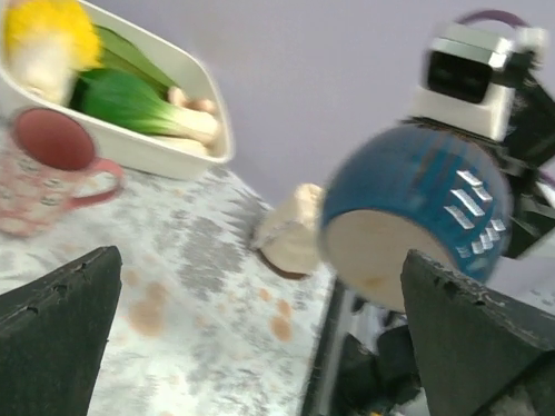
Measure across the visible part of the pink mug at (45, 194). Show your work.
Actual size ≈ 13.3 cm
Opposite edges: (24, 236), (82, 125)
Size in the image = √((82 - 24)² + (236 - 125)²) = 125 px
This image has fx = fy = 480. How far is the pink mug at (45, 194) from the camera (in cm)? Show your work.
Depth = focal length × actual size / size in the image = 480 × 13.3 / 125 = 51.1 cm
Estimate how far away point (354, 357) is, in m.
0.736
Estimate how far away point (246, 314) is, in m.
0.673
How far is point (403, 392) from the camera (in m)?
0.623
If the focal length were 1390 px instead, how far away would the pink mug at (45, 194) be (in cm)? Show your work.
Depth = focal length × actual size / size in the image = 1390 × 13.3 / 125 = 147.9 cm
